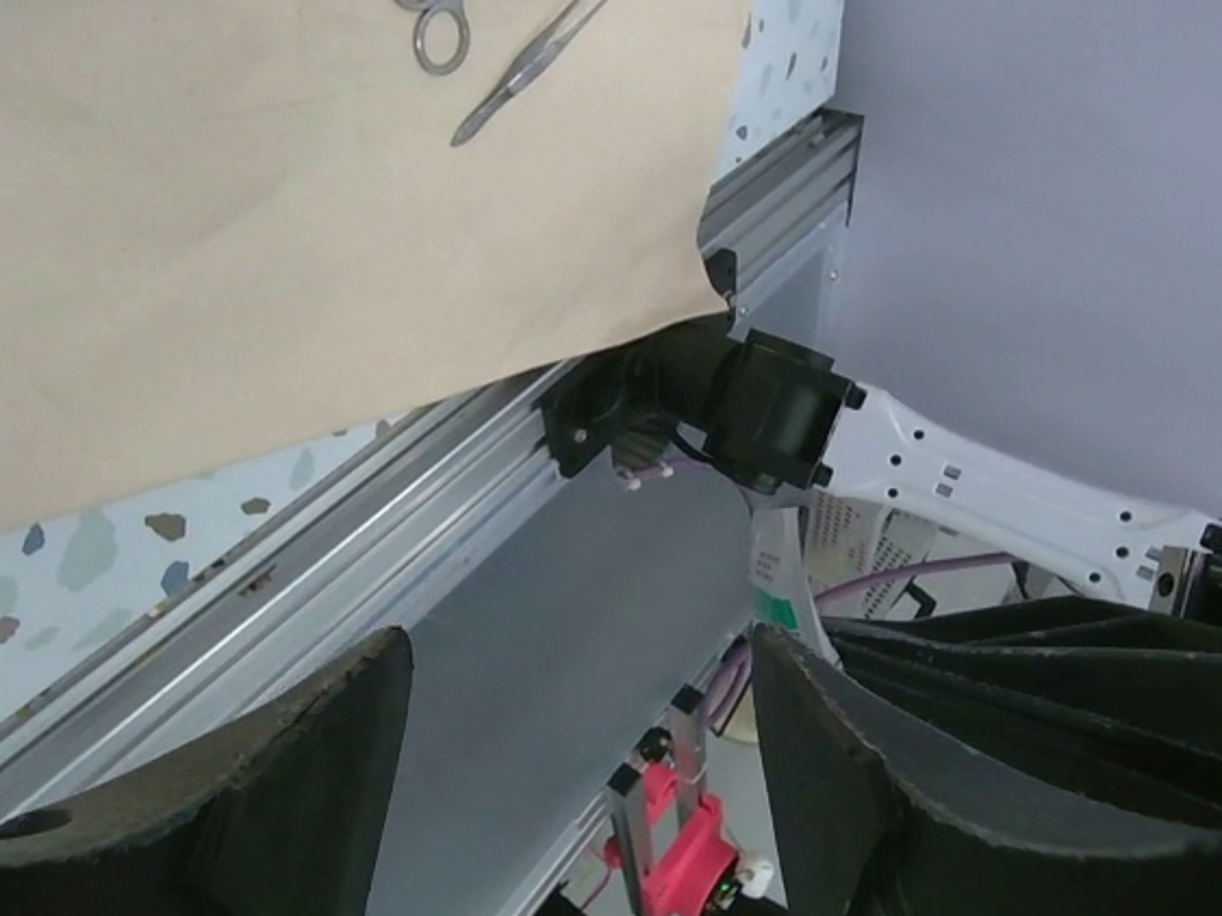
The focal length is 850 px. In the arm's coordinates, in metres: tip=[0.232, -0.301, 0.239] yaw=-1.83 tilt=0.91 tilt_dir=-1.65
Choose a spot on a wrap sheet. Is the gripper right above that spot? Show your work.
Wrap sheet: at (211, 242)
Spot straight below the gripper: (10, 269)
Error right in the picture ≈ 0.063 m
Error up in the picture ≈ -0.013 m, after correcting for the viewing angle (in raw pixels, the point is above the landing spot)
Picture right, in the arm's axes = (cos(yaw), sin(yaw)) = (cos(-1.83), sin(-1.83)) = (-0.256, -0.967)
Picture up, in the arm's axes = (-sin(yaw), cos(yaw)) = (0.967, -0.256)
Move = error right · picture right + error up · picture up = 0.063 · (-0.256, -0.967) + (-0.013) · (0.967, -0.256) = (-0.029, -0.058) m
Goal = tip + move = (0.232, -0.301) + (-0.029, -0.058) = (0.203, -0.359) m
Distance to move = √((-0.029)² + (-0.058)²) = 0.065 m
Lined up (within 0.02 m)? 0.065 ≥ 0.02, so no
